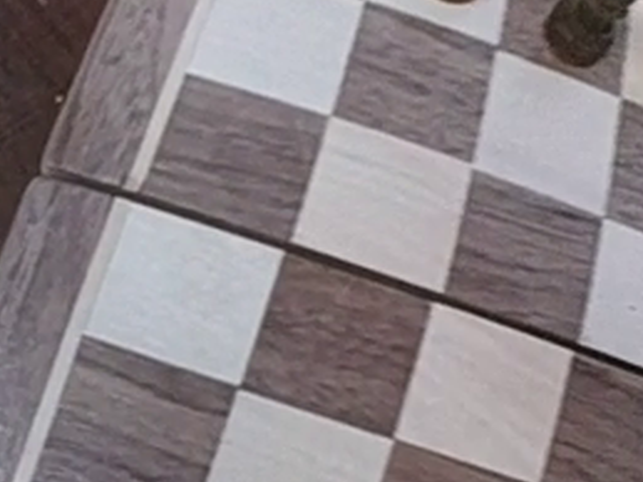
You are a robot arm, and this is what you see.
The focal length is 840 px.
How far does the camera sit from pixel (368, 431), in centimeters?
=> 15.4 cm
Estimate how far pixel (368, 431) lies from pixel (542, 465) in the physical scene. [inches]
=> 1.4 in
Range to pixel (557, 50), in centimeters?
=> 18.2 cm
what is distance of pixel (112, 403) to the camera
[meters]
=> 0.149 m
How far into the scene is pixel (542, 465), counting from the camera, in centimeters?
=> 15.7 cm
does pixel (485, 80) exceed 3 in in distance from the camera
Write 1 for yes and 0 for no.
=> 1
